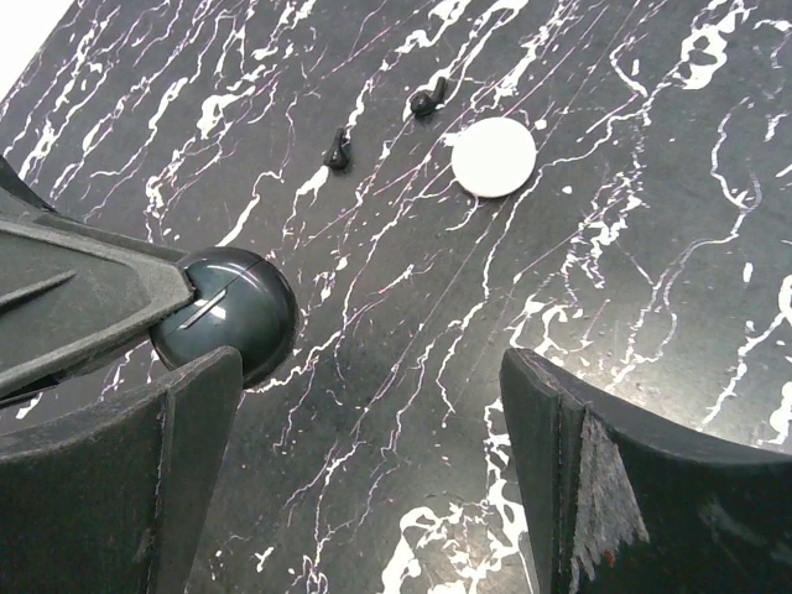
<question>By how much, and which way, is the wireless bluetooth earbuds at (335,151) off to the side of the gripper in m?</question>
<answer>left by 0.030 metres</answer>
<question>In the left-right direction, how far is the white round puck at (493,157) from the fingers in m?</question>
<answer>right by 0.068 metres</answer>
